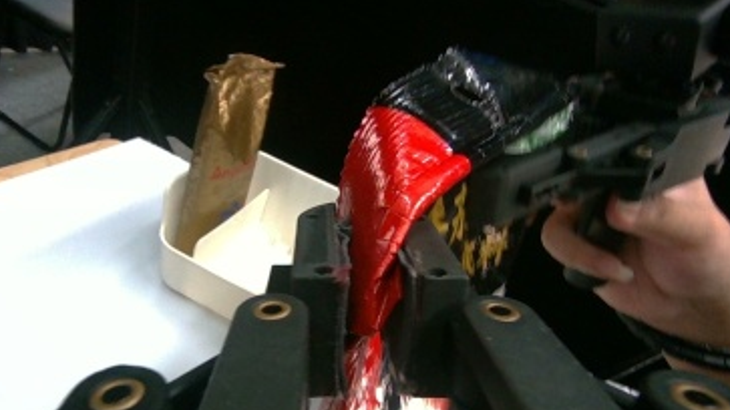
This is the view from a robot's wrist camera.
In the real world, how long is the brown packet (millimeters)? Roughly is fine. Answer in JSON.
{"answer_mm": 158}
